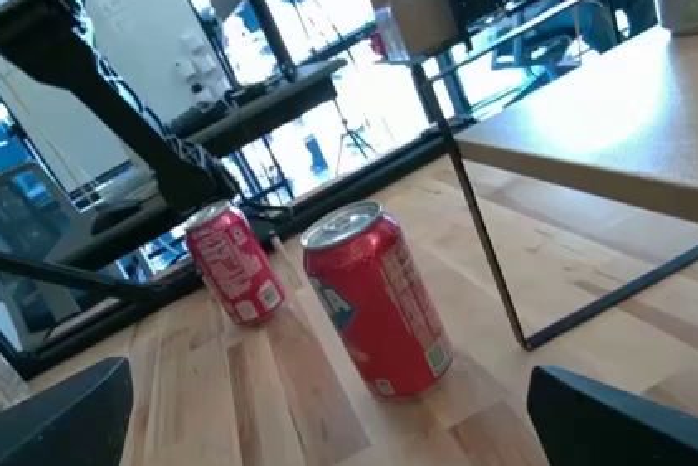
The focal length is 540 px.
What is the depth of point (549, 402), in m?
0.102
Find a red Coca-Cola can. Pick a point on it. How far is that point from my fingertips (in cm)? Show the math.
Where the fingertips would meet: pixel (345, 386), depth ≈ 10.9 cm
Red Coca-Cola can: pixel (239, 276), depth ≈ 54.0 cm
Forward = object depth - fingertip depth = 54.0 - 10.9 = 43.1 cm
Right of the fingertips ≈ -6.4 cm
Down from the fingertips ≈ -3.6 cm
Total distance = √(forward² + right² + down²) = √(43.1² + (-6.4)² + (-3.6)²) = 43.7 cm
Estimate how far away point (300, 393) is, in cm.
42.7
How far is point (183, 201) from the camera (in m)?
0.681
